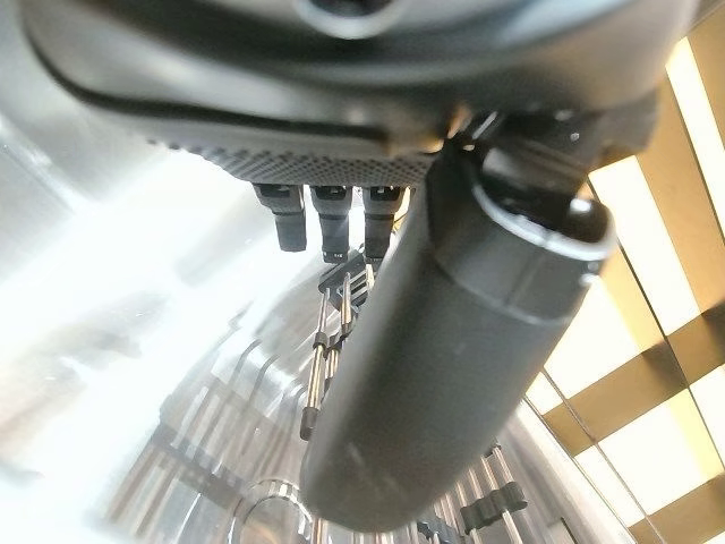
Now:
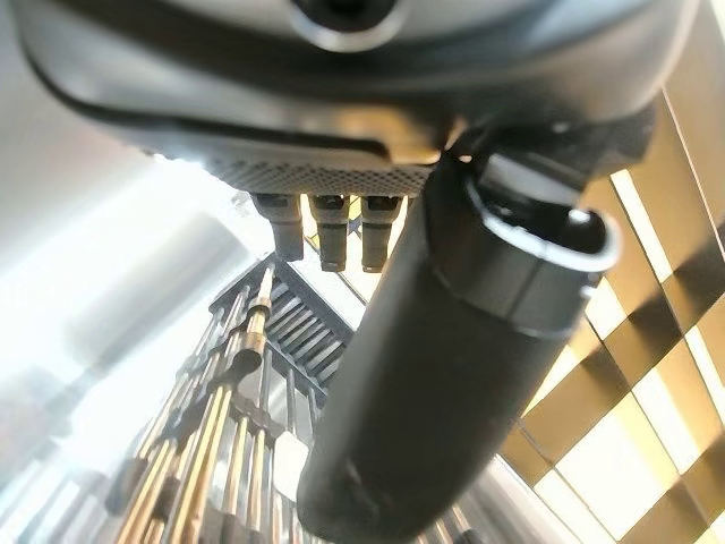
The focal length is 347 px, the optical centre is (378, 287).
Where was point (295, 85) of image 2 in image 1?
on the gripper
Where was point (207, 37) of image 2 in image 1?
on the gripper
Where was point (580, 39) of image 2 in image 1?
on the gripper
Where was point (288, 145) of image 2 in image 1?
on the gripper
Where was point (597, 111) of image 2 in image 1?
on the gripper
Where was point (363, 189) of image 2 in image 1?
on the gripper
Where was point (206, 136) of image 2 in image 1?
on the gripper
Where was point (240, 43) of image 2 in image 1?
on the gripper
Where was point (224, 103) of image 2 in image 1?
on the gripper
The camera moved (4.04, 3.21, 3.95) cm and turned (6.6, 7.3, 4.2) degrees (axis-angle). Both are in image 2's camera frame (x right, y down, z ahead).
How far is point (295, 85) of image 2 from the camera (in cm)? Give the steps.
Same point in image 1: it moves with the camera, so can't triangulate
Depth ~ 4.6 cm
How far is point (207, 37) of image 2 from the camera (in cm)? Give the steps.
Same point in image 1: it moves with the camera, so can't triangulate
Depth ~ 4.1 cm
